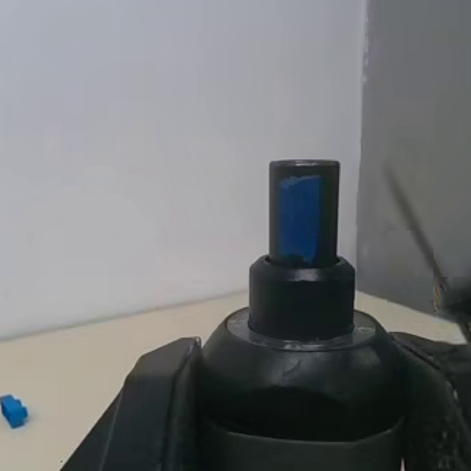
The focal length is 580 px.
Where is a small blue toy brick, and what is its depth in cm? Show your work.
Position in the image: (13, 412)
Edge pixels: (2, 395), (23, 424)
Apparent span = √((23 − 2)² + (424 − 395)²) = 36 px
Real span ≈ 3.0 cm
Distance from the camera = focal length × real span ÷ apparent span = 580 × 3.0 ÷ 36 = 48.3 cm
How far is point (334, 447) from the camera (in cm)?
8.0
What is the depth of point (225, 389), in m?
0.08
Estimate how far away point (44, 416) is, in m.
0.48
